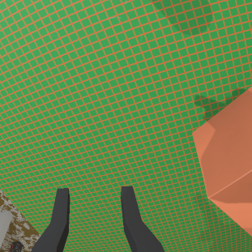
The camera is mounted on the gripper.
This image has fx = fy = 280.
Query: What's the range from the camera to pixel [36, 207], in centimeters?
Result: The depth is 38.8 cm.
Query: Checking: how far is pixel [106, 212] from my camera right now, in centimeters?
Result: Close to 38.6 cm.
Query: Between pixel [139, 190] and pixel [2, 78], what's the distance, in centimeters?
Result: I get 21.7 cm.
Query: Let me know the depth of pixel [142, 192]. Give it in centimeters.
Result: Maybe 36.0 cm.
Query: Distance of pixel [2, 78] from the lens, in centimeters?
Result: I'd say 27.6 cm.
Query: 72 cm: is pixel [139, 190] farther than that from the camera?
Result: No
